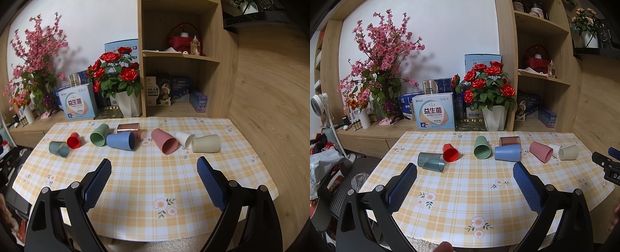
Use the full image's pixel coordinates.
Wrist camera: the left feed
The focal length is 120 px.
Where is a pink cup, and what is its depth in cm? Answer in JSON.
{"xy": [164, 141], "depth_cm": 41.1}
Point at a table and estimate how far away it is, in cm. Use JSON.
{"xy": [155, 194], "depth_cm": 31.4}
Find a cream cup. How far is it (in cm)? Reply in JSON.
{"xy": [206, 143], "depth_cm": 41.3}
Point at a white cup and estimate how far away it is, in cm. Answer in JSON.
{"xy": [184, 139], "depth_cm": 44.1}
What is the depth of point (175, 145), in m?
0.453
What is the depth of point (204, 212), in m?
0.249
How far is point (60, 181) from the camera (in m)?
0.316
